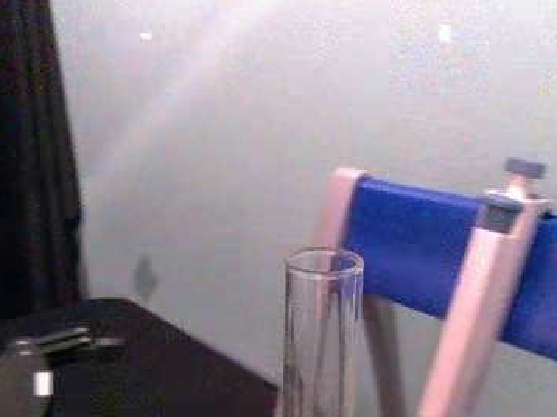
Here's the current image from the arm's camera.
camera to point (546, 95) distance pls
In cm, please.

40.0

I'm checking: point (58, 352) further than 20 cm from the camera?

yes

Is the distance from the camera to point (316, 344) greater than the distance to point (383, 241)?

no

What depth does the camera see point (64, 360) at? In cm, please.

43.3

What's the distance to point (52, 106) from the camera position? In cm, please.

97.1

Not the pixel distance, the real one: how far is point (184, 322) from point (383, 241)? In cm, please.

49.9

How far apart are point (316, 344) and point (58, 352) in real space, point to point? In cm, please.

35.4

